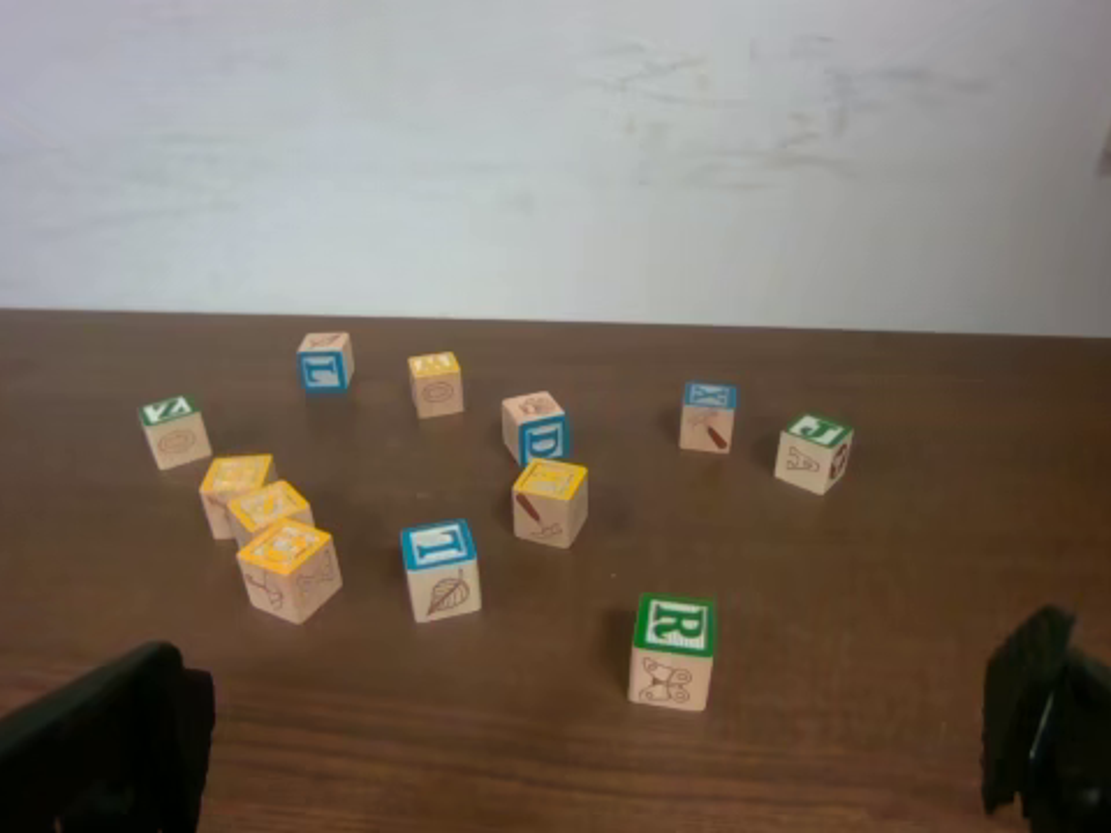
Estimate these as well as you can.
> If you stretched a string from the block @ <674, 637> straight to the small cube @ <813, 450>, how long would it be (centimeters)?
roughly 16.7 centimeters
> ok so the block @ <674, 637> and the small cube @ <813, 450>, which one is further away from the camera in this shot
the small cube
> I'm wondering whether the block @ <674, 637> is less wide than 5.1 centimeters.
yes
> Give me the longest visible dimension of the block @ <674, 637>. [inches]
roughly 1.7 inches
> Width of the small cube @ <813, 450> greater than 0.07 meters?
no
